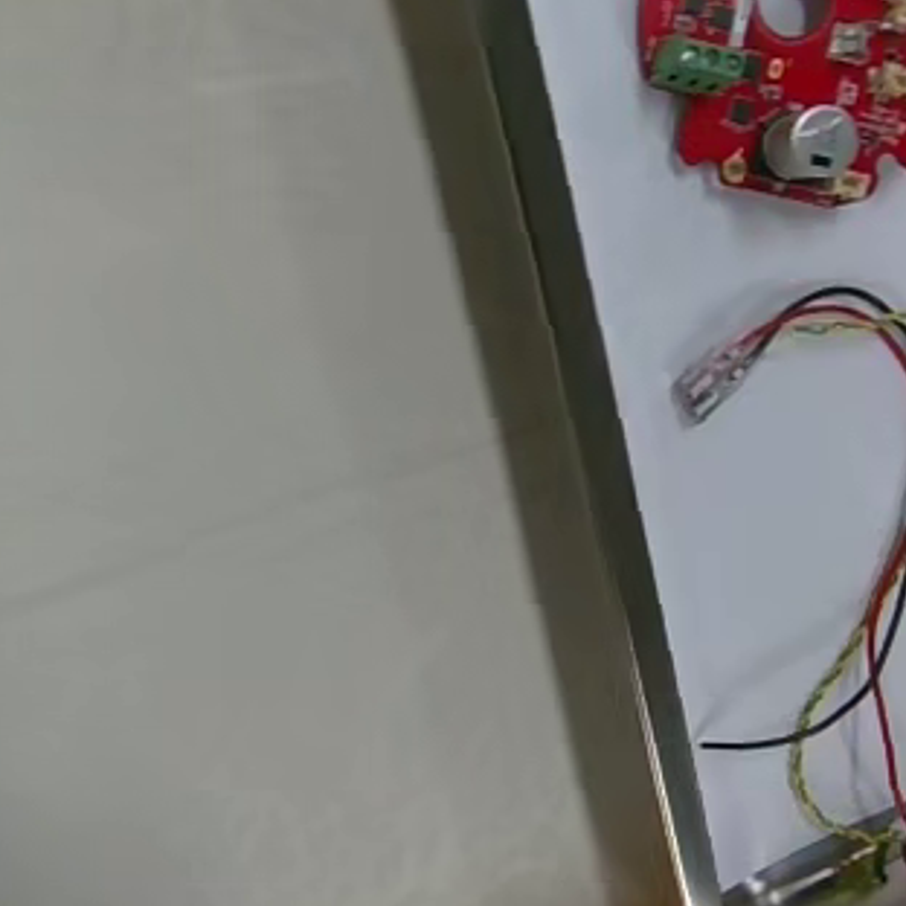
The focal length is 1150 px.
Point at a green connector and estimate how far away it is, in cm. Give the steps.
Pixel: (689, 65)
Endpoints: (654, 63), (744, 63)
Apparent span = 744 - 654 = 90 px
Actual span ~ 2.1 cm
Depth = focal length * actual span / apparent span = 1150 * 2.1 / 90 = 26.8 cm
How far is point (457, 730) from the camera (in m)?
0.29
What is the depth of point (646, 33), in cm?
26.7
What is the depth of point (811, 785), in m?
0.32
